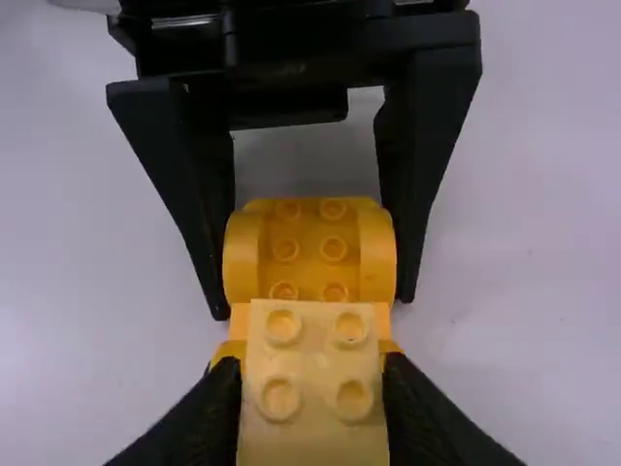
distance from camera to the square yellow plastic block at (311, 407): 8.5 cm.
